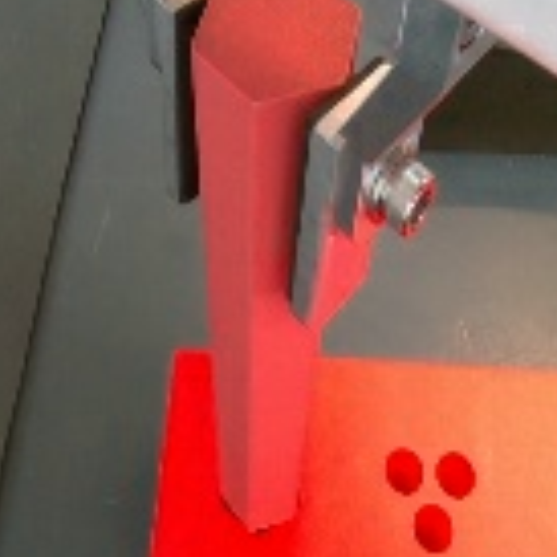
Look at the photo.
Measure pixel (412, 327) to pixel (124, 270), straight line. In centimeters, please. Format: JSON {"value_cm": 16.1}
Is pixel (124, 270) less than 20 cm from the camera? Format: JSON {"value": false}
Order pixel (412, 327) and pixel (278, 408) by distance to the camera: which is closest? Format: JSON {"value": "pixel (278, 408)"}
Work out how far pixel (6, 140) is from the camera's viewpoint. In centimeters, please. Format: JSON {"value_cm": 35.2}
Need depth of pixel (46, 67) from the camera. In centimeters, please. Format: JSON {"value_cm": 39.1}
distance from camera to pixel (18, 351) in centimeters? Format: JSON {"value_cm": 32.0}
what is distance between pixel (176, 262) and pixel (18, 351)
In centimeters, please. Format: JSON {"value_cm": 9.5}
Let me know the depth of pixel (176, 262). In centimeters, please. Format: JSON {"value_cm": 36.2}
